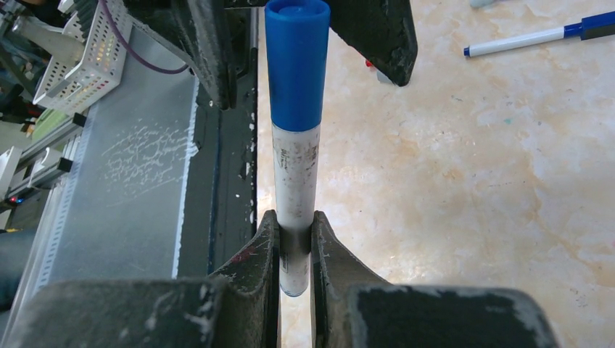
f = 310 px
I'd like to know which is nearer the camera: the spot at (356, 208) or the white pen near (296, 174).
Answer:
the white pen near (296, 174)
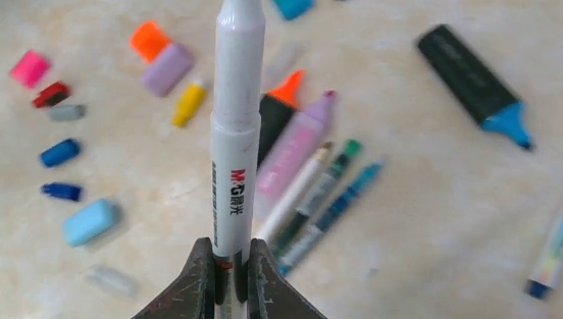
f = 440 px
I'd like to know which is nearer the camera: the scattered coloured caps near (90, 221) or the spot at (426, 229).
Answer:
the spot at (426, 229)
